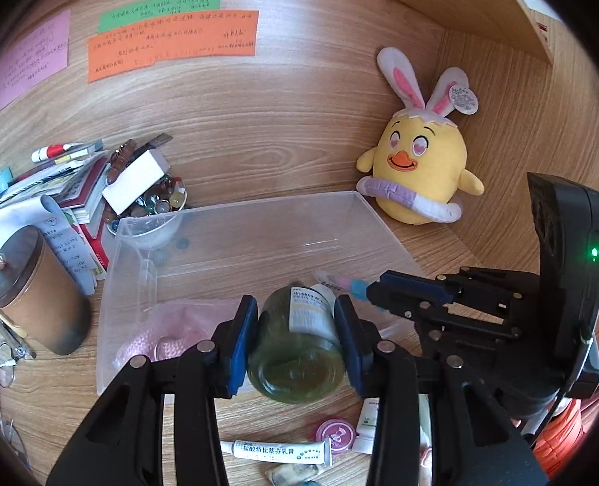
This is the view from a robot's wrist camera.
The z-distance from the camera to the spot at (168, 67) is 181 millimetres.
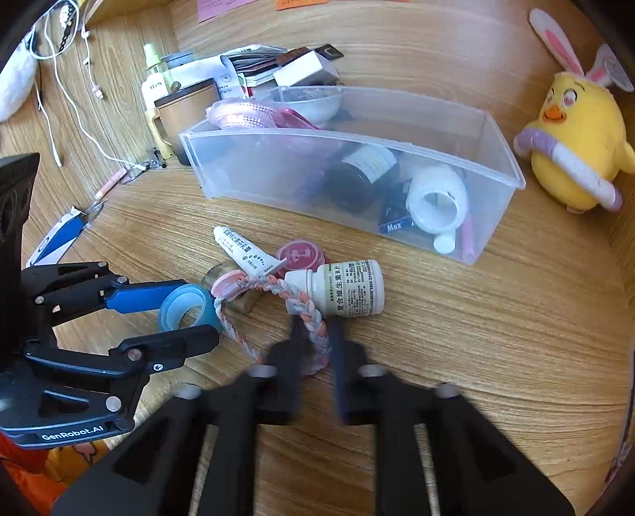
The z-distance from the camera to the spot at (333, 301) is 114 millimetres.
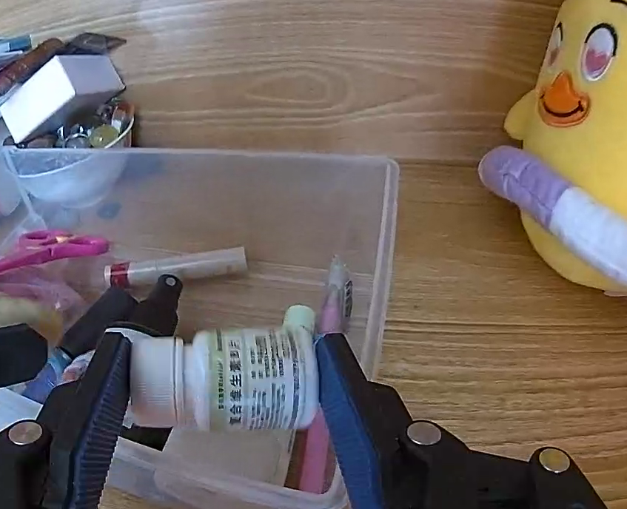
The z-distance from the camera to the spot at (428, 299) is 245 millimetres.
